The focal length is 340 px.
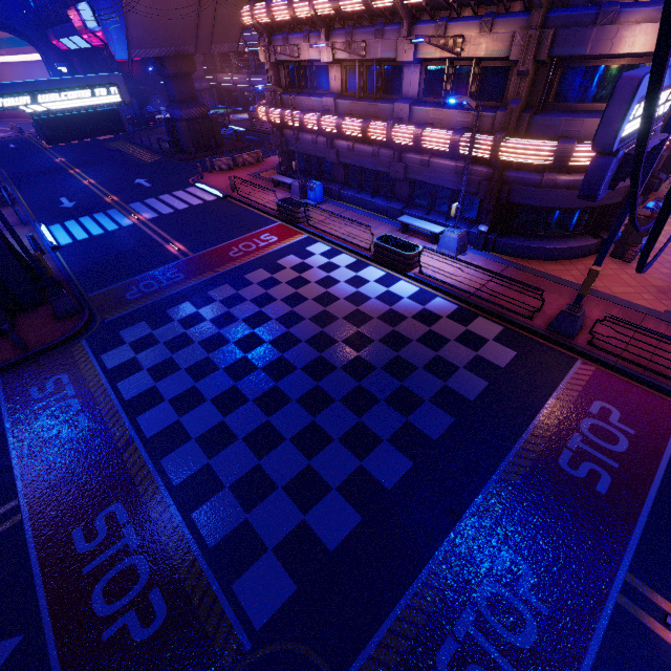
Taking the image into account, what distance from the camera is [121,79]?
37.3ft

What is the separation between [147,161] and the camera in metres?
32.2

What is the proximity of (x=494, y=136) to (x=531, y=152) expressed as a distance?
146cm

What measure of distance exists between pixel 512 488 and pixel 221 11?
128 ft

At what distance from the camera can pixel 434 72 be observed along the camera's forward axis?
569 inches

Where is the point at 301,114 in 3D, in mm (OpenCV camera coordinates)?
(-1946, -12601, 19156)

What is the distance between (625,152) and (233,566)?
33.1 ft

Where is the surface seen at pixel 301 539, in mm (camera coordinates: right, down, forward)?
(-724, 4335, 7133)

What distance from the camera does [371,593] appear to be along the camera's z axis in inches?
251

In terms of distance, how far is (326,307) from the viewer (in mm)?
13297

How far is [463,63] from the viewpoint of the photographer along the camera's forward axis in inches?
525

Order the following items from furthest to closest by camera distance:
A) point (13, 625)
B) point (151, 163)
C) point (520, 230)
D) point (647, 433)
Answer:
1. point (151, 163)
2. point (520, 230)
3. point (647, 433)
4. point (13, 625)

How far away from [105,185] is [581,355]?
33725 mm

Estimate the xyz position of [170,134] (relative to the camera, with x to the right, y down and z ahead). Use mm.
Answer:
(-16734, -20347, 34000)

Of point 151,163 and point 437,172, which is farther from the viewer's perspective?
point 151,163

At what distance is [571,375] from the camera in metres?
10.1

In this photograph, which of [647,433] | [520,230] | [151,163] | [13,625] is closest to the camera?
[13,625]

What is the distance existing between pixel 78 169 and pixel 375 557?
40.3 m

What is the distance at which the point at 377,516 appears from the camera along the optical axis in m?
7.41

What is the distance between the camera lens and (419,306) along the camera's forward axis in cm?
1307

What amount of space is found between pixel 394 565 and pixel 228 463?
4505mm

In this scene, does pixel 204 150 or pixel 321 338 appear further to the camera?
pixel 204 150

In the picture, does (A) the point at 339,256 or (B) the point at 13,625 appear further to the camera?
(A) the point at 339,256
